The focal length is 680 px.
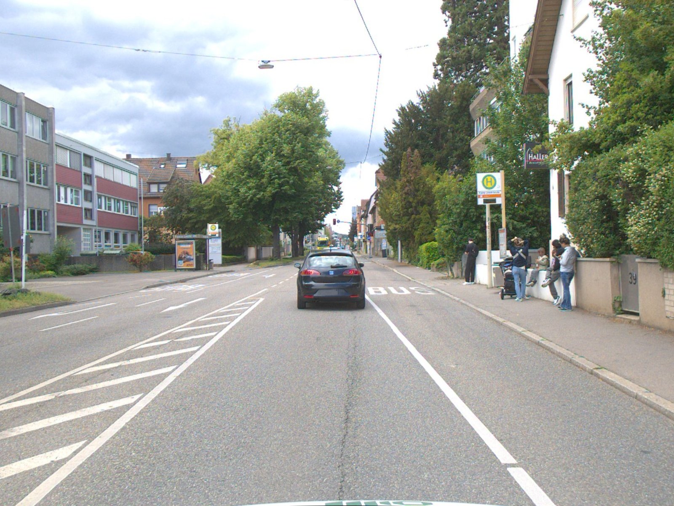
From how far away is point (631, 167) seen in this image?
446 inches

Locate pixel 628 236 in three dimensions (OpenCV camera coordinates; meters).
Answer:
(4.86, -0.26, 11.30)

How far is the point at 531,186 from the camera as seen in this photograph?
31090 mm

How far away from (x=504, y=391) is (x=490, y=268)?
52.7 ft

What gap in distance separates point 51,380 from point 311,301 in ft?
34.7

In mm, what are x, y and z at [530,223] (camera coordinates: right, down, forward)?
(8869, -1274, 31139)

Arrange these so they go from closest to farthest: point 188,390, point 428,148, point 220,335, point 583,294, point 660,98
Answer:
1. point 188,390
2. point 220,335
3. point 660,98
4. point 583,294
5. point 428,148

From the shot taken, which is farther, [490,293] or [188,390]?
[490,293]

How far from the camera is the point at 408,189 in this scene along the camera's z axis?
46.4 m

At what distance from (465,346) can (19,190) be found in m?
43.9

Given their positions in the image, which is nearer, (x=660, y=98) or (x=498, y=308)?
(x=660, y=98)

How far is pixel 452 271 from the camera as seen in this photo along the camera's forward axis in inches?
1220

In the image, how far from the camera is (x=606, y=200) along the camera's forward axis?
12593 mm

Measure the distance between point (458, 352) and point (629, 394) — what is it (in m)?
2.97

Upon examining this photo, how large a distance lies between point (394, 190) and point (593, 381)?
41785 millimetres

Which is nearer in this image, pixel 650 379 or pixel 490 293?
pixel 650 379

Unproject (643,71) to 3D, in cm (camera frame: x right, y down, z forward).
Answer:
(572, -323, 1263)

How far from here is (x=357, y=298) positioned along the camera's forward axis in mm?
16542

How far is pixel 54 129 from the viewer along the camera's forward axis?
51805 mm

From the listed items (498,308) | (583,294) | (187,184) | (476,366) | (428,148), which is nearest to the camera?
(476,366)

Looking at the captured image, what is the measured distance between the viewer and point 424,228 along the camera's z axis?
46114 mm

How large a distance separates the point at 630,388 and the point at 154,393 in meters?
4.83

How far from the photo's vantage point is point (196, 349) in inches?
383
